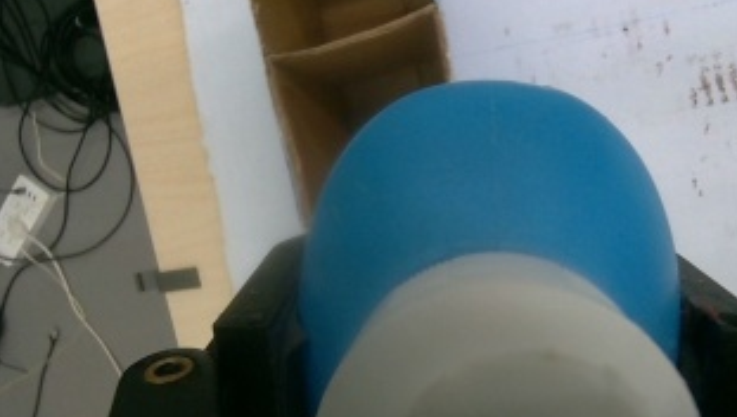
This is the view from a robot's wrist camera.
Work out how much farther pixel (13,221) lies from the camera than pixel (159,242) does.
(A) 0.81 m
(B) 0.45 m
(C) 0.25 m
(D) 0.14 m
(A) 0.81 m
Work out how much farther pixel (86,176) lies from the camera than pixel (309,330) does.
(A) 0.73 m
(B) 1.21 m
(B) 1.21 m
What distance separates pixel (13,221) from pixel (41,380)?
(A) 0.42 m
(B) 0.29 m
(A) 0.42 m
